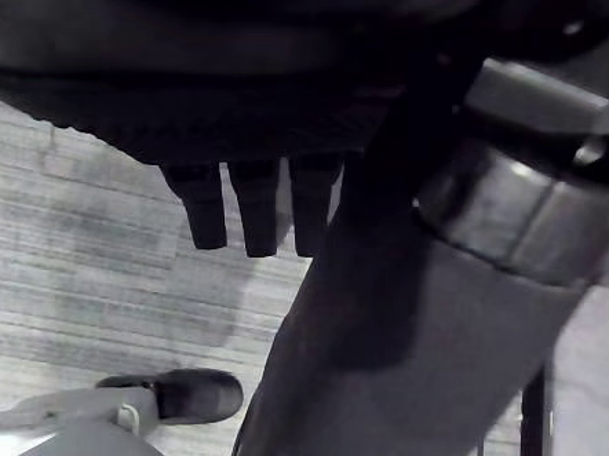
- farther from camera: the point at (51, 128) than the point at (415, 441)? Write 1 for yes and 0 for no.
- 1
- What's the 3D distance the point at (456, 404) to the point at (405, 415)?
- Somewhere around 1.0 centimetres.
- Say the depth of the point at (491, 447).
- Approximately 62.4 centimetres.
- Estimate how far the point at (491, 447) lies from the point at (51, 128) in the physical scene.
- ~85.4 centimetres
